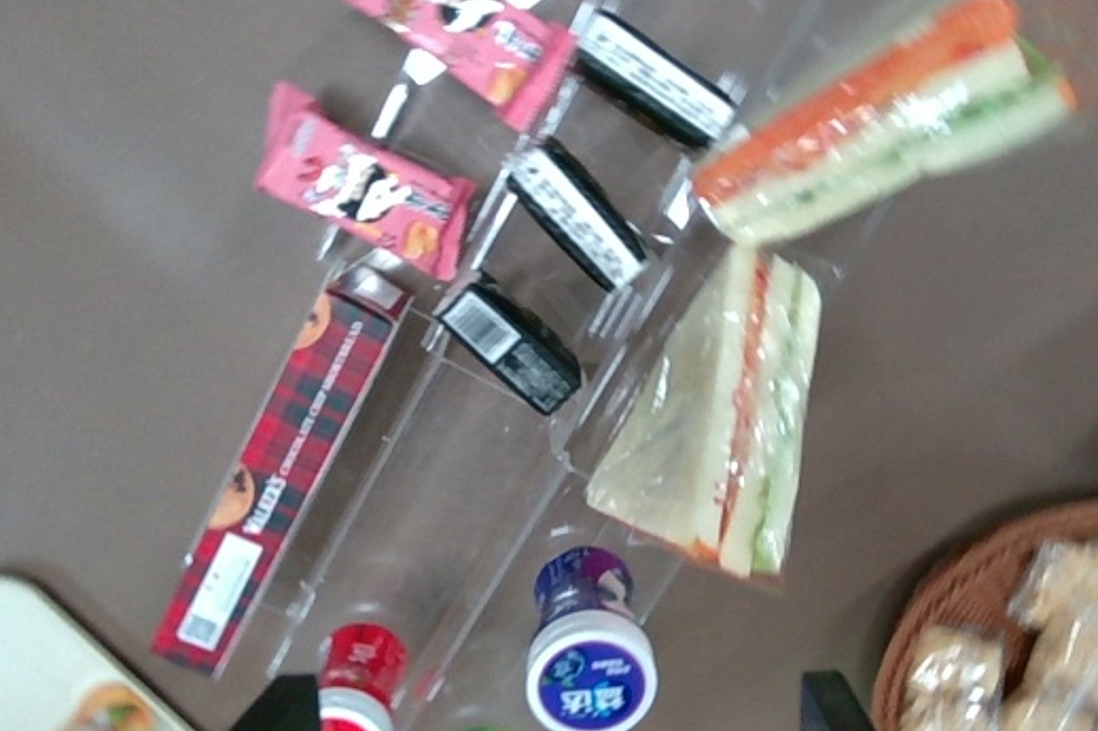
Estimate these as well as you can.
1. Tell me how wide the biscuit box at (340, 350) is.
4 centimetres
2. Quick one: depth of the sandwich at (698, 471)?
31 centimetres
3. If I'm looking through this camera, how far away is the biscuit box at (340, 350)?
41 centimetres
